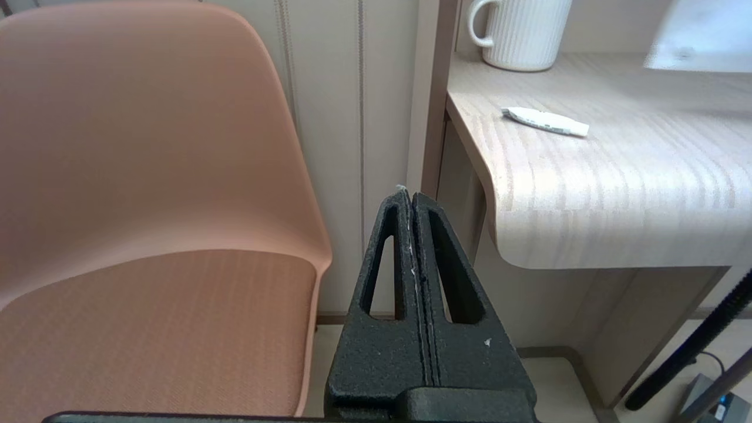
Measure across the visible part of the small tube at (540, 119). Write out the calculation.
Real size ≈ 7.5 cm
Endpoints: (501, 110), (588, 131)
Size in pixels = √((588 - 501)² + (131 - 110)²) = 89 px
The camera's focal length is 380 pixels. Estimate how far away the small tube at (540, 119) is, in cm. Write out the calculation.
Distance = focal length × real size / size in pixels = 380 × 7.5 / 89 = 32.0 cm
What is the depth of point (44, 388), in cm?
45.3
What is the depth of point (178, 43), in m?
0.524
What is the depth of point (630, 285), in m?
0.701
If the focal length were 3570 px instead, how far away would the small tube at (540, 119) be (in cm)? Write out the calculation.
Distance = focal length × real size / size in pixels = 3570 × 7.5 / 89 = 300.8 cm
